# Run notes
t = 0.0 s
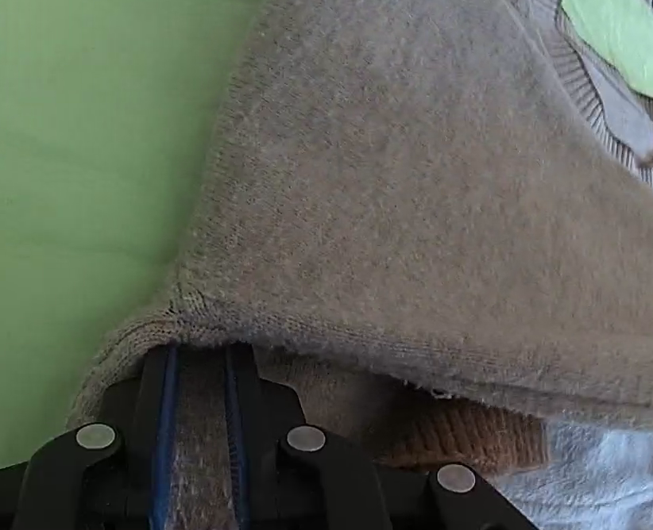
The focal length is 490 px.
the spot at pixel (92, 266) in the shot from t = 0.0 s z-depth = 0.114 m
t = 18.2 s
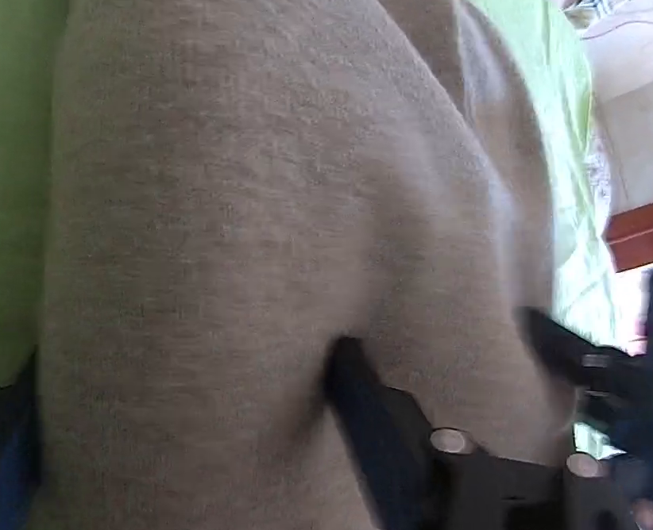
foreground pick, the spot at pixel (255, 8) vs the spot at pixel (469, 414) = The spot at pixel (255, 8)
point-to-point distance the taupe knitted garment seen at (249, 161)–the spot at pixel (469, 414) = 0.106 m
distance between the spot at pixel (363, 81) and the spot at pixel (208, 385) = 0.082 m
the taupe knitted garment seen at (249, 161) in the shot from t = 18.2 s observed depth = 0.092 m
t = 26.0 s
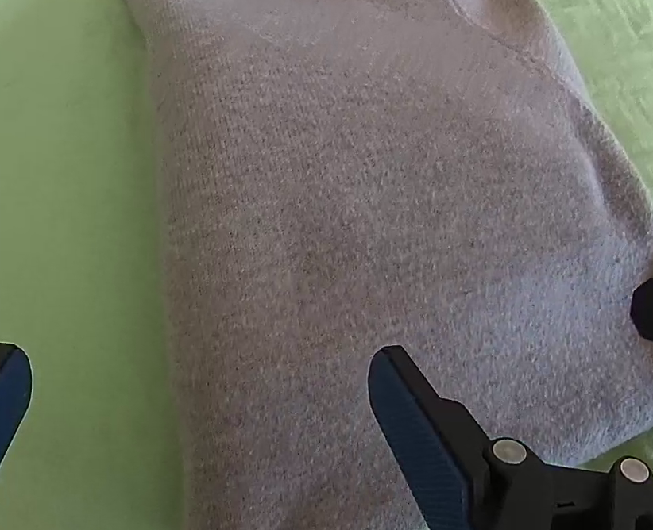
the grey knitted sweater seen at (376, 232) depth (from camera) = 0.165 m
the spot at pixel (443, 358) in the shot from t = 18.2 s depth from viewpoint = 0.140 m
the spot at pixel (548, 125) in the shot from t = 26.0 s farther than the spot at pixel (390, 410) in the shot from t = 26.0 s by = 0.086 m
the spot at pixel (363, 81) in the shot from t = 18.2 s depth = 0.119 m
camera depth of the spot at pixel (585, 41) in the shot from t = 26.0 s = 0.298 m
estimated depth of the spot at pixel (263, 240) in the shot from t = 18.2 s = 0.094 m
